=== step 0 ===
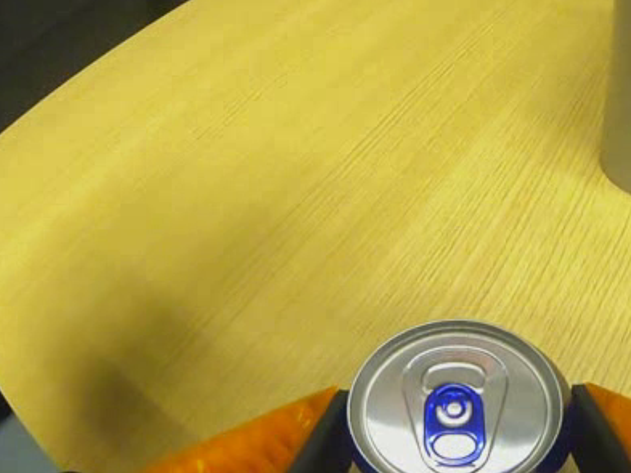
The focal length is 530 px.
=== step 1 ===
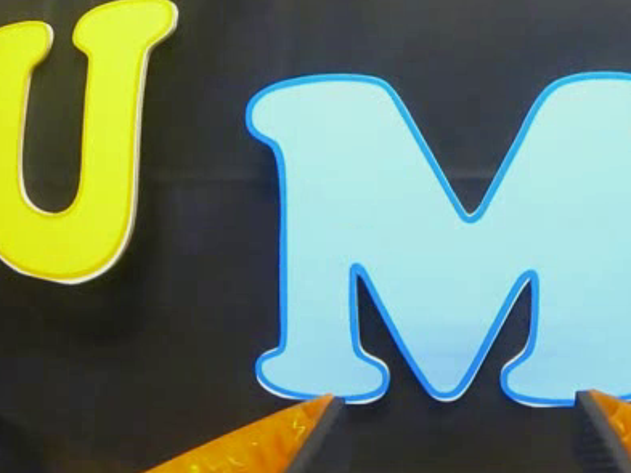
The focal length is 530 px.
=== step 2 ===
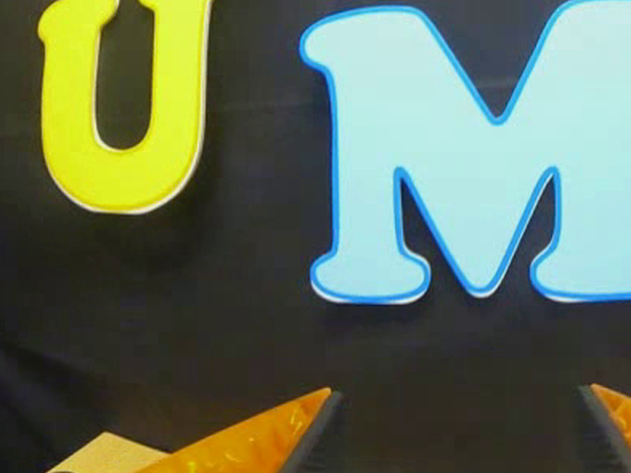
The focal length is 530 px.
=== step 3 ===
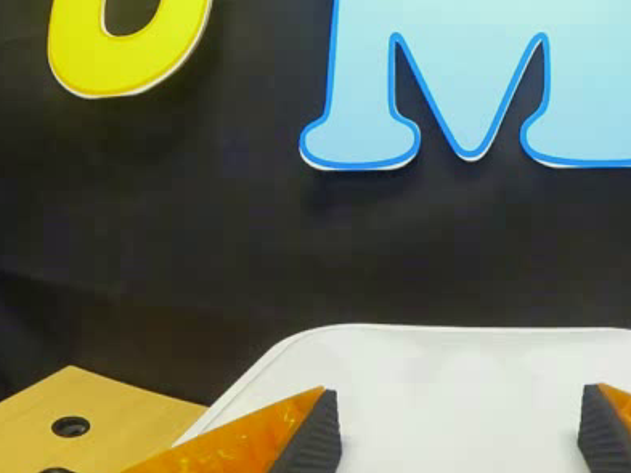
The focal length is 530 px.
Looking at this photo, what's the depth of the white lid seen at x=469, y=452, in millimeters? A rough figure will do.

Its depth is about 162 millimeters.

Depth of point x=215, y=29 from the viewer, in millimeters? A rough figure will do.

I'd say 489 millimeters.

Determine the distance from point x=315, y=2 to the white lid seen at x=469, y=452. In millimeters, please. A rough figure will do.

The distance is about 445 millimeters.

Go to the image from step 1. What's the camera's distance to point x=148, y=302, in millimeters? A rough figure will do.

Around 459 millimeters.

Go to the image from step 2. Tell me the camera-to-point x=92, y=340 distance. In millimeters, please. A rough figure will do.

669 millimeters.

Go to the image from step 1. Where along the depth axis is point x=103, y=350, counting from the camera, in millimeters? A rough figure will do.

Its depth is about 494 millimeters.

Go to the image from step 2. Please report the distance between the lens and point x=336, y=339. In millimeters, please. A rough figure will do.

Estimated at 509 millimeters.

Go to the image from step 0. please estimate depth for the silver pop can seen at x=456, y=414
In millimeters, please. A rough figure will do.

Its depth is about 124 millimeters.

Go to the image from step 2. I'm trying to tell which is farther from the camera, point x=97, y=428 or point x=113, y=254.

Point x=97, y=428, by depth.

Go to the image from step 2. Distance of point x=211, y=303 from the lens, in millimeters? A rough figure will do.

About 558 millimeters.

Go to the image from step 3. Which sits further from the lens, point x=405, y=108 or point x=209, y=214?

The farther one is point x=209, y=214.

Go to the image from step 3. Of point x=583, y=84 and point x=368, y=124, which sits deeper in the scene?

It's point x=368, y=124.

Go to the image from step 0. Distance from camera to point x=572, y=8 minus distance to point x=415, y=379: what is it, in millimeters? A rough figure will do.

Roughly 223 millimeters farther from the camera.

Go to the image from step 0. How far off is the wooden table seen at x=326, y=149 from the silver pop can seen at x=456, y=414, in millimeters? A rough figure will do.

Somewhere around 234 millimeters.

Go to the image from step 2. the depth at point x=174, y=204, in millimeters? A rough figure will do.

Point x=174, y=204 sits about 538 millimeters away.

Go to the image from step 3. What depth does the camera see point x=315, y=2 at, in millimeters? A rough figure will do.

Approximately 444 millimeters.

